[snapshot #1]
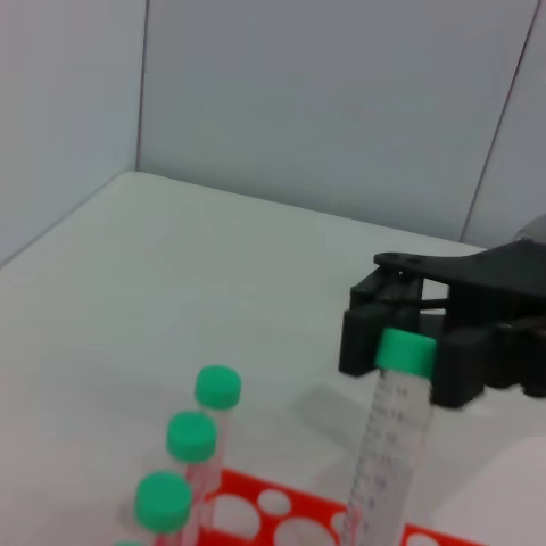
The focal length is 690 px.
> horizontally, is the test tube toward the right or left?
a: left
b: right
a
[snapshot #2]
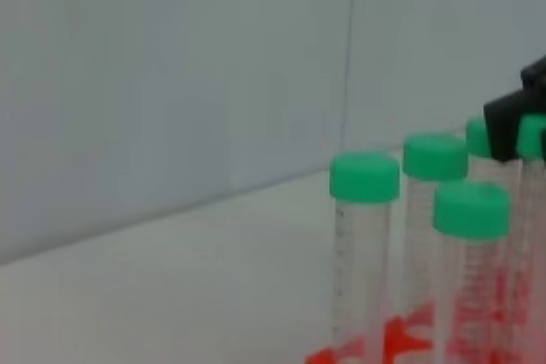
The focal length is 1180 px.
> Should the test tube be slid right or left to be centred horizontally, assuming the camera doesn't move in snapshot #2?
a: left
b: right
a
